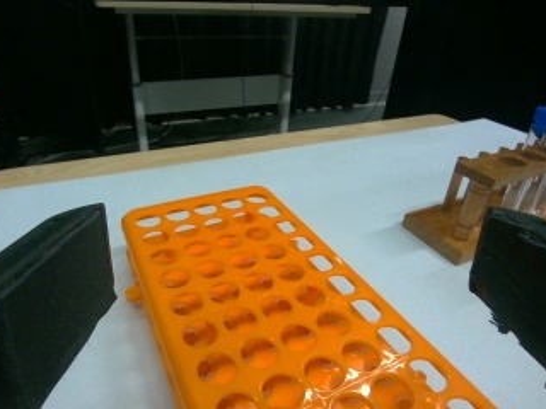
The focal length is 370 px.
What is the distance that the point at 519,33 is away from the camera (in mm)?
1100

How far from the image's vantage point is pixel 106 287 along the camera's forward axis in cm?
8.2

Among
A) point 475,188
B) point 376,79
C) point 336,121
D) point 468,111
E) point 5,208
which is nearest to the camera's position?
point 475,188

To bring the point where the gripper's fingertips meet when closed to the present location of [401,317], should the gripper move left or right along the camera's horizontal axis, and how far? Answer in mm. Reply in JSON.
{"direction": "right", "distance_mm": 67}

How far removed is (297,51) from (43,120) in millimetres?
1508

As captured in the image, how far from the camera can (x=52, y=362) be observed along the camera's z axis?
6.4 centimetres

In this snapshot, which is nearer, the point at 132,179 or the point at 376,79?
the point at 132,179

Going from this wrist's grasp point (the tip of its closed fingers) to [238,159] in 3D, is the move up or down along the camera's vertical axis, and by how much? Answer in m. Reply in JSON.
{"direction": "up", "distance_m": 0.067}

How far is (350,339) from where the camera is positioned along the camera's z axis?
193 millimetres

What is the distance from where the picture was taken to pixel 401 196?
429 mm

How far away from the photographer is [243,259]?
24.7 centimetres

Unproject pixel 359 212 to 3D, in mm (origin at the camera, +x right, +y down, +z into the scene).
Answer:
(90, 8, 394)

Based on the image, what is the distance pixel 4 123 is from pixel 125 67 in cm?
68.9

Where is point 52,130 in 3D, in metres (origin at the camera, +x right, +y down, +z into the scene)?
(-1.050, -0.352, 1.704)

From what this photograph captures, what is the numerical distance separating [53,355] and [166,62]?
204.5cm

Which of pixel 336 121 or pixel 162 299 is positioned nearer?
pixel 162 299

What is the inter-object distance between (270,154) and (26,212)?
293mm

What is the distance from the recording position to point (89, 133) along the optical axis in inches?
63.33

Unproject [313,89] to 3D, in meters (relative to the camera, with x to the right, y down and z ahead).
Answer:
(0.270, -0.786, 2.546)

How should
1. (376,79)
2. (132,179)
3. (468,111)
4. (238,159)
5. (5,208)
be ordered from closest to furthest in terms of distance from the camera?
(5,208)
(132,179)
(238,159)
(468,111)
(376,79)

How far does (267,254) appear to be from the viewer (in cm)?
25.7

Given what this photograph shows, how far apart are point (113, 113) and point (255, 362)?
218.2cm

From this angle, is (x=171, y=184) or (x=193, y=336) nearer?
(x=193, y=336)

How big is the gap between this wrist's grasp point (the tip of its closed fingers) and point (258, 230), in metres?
0.161

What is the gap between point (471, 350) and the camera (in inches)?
10.01

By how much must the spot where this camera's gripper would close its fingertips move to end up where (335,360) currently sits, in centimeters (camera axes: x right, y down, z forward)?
(2.6, 6.9, 6.8)

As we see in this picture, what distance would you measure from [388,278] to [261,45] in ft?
6.856
